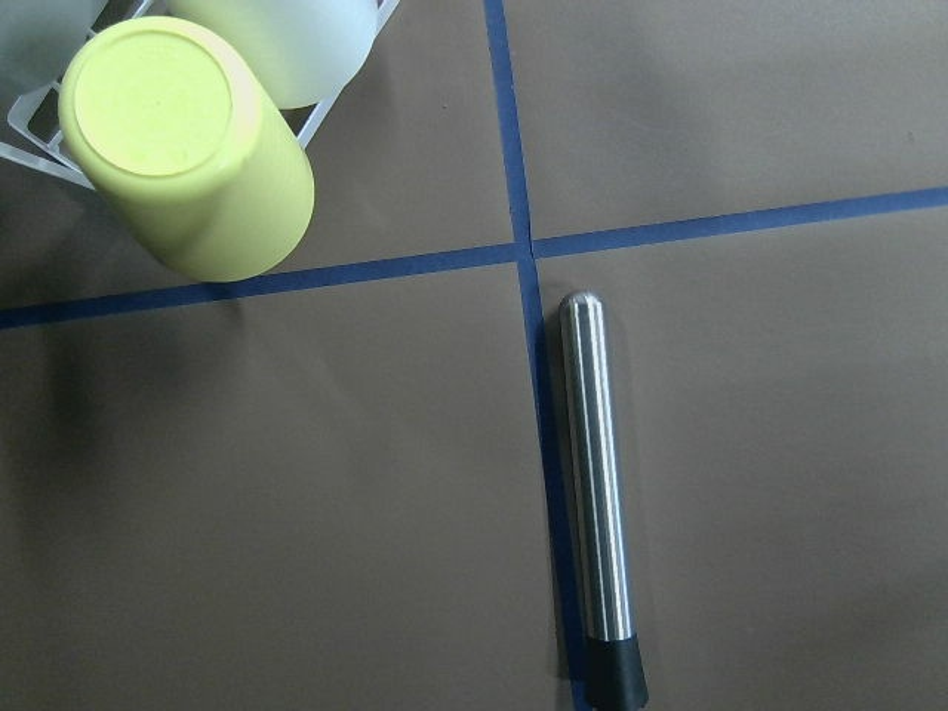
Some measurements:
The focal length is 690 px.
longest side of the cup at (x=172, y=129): 0.095 m
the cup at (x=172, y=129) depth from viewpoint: 0.199 m
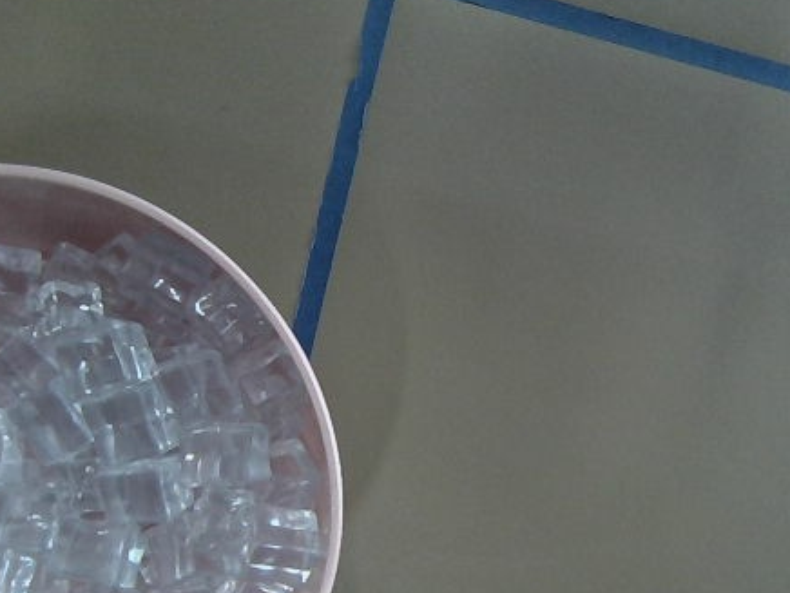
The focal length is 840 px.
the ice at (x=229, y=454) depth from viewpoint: 0.292 m
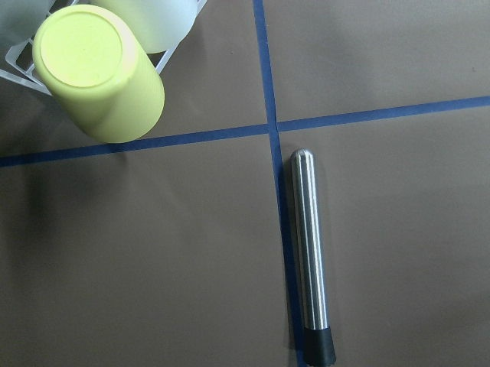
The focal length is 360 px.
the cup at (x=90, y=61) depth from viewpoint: 0.198 m
